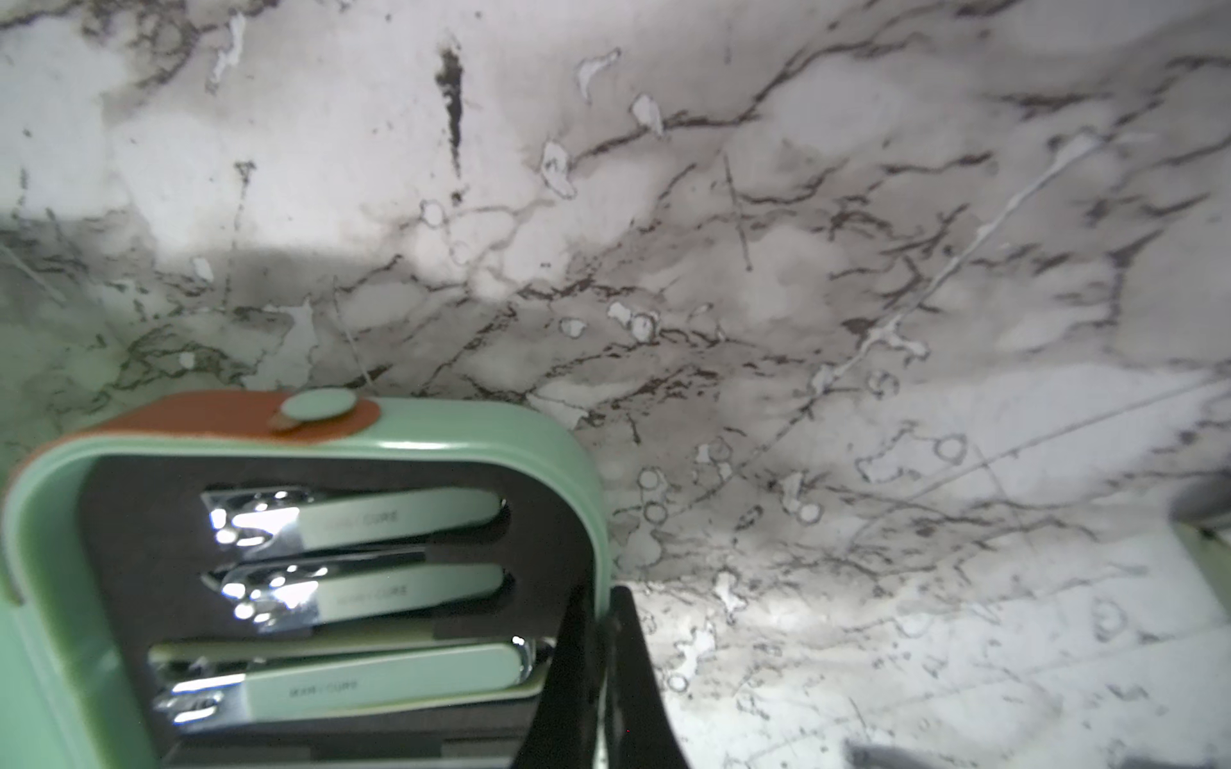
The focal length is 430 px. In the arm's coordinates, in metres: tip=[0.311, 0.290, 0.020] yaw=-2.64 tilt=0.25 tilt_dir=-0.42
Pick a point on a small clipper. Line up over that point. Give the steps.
Small clipper: at (284, 521)
Spot straight below the gripper: (611, 583)
Offset right in the image: about -0.058 m
Offset up in the image: about 0.027 m
Image right, in the arm's axes = (cos(yaw), sin(yaw)) = (cos(-2.64), sin(-2.64)) = (-0.877, -0.481)
Image up, in the arm's axes = (-sin(yaw), cos(yaw)) = (0.481, -0.877)
Move = offset right * image right + offset up * image up = -0.058 * (-0.877, -0.481) + 0.027 * (0.481, -0.877) = (0.064, 0.004) m
Goal = tip + move = (0.311, 0.290) + (0.064, 0.004) = (0.375, 0.294) m
Distance to move = sqrt(0.064^2 + 0.004^2) = 0.064 m
Lined up before moving (within 0.02 m)? 0.064 >= 0.02, so no
